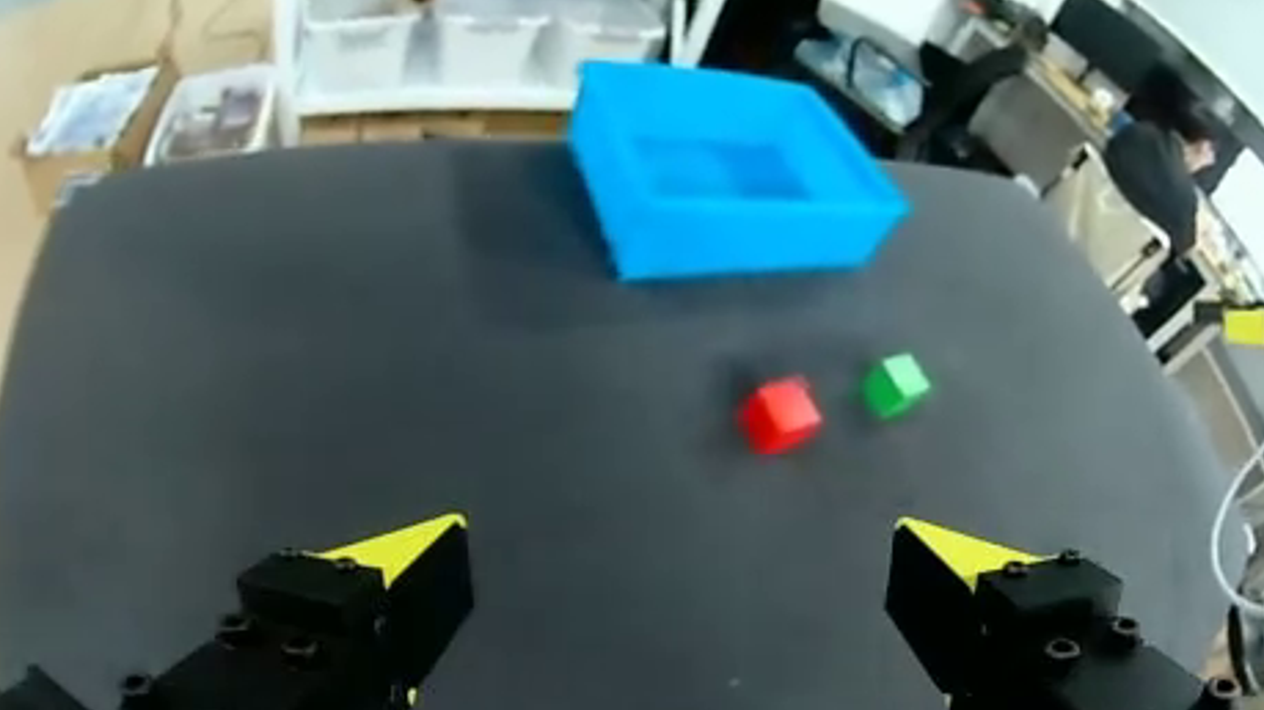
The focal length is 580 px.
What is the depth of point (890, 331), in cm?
43.8
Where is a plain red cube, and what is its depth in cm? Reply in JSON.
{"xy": [780, 416], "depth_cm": 31.2}
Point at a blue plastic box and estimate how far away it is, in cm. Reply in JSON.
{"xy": [720, 174], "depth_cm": 48.6}
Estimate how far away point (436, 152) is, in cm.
39.1
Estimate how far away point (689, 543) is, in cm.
27.6
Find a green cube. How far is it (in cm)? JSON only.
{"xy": [896, 383], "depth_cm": 36.2}
